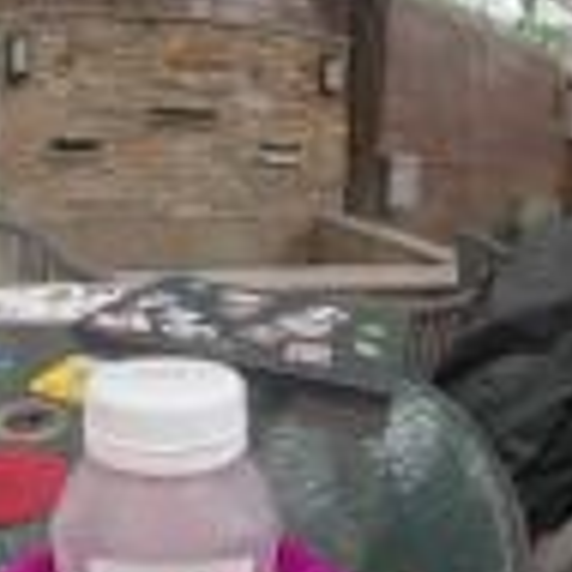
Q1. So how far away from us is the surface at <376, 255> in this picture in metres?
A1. Approx. 3.21 m

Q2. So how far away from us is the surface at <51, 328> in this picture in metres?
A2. Approx. 0.60 m

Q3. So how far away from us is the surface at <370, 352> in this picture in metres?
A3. Approx. 0.57 m

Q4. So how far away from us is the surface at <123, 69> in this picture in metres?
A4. Approx. 3.20 m

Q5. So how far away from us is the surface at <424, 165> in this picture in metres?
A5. Approx. 4.57 m

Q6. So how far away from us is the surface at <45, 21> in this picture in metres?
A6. Approx. 2.87 m

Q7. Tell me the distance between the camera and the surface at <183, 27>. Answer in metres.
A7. Approx. 3.33 m

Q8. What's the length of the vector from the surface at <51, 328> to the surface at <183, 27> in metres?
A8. Approx. 3.33 m

